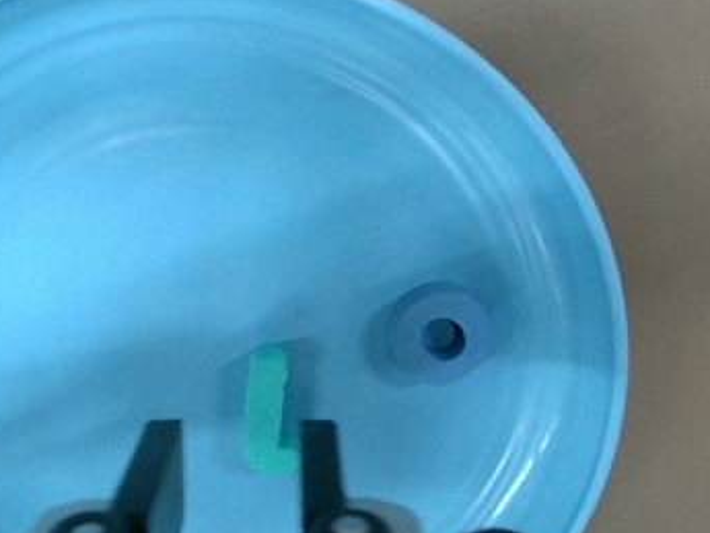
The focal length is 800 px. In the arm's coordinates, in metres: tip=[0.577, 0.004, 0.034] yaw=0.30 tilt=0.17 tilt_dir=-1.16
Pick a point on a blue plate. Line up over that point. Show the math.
Blue plate: pixel (138, 167)
Spot straight below the gripper: (243, 390)
Gap right in the picture ≈ -0.023 m
Gap up in the picture ≈ 0.054 m
Picture right, in the arm's axes = (cos(yaw), sin(yaw)) = (cos(0.30), sin(0.30)) = (0.955, 0.296)
Picture up, in the arm's axes = (-sin(yaw), cos(yaw)) = (-0.296, 0.955)
Move = gap right × picture right + gap up × picture up = -0.023 × (0.955, 0.296) + 0.054 × (-0.296, 0.955) = (-0.038, 0.045) m
New position = tip + move = (0.577, 0.004) + (-0.038, 0.045) = (0.539, 0.049) m
Distance to move = √((-0.038)² + 0.045²) = 0.059 m
Lined up already (within 0.02 m)? 0.059 ≥ 0.02, so no
